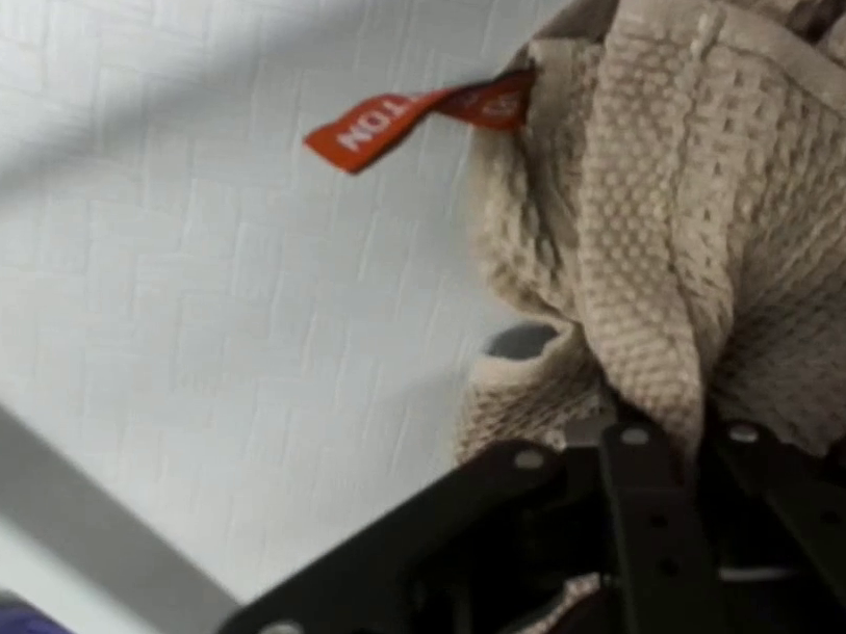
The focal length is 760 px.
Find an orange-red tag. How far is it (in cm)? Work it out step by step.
Location: (351, 141)
Edge pixels: (312, 149), (530, 89)
Size in pixels = sqrt((530 - 312)**2 + (149 - 89)**2) = 226 px
Real size ~ 4.2 cm
Distance = focal length * real size / size in pixels = 760 * 4.2 / 226 = 14.1 cm
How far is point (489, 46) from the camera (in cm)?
14.1
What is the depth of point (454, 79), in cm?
14.2
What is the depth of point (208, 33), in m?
0.13
